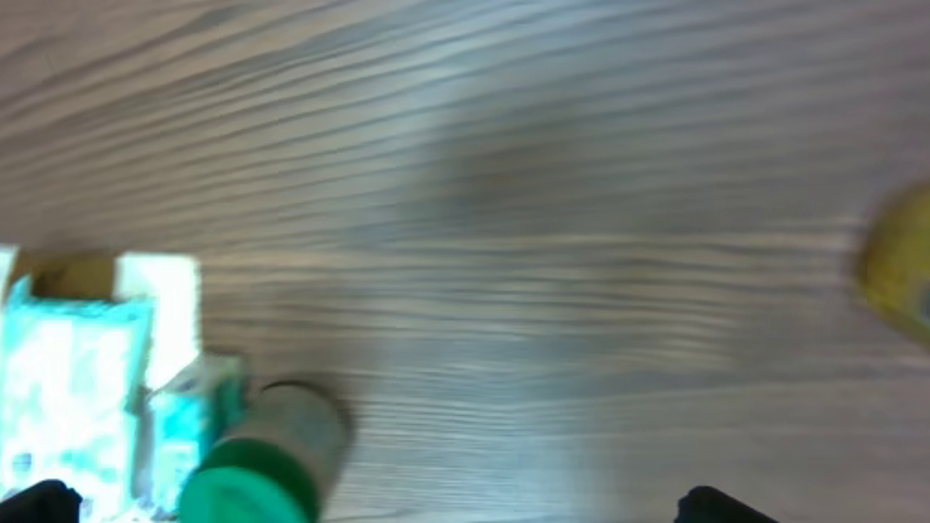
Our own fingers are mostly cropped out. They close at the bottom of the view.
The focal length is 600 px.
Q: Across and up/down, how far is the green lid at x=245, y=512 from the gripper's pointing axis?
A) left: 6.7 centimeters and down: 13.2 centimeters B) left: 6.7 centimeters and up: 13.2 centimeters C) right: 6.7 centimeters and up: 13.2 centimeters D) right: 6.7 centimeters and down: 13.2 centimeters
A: A
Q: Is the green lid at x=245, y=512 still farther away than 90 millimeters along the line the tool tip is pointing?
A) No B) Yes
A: B
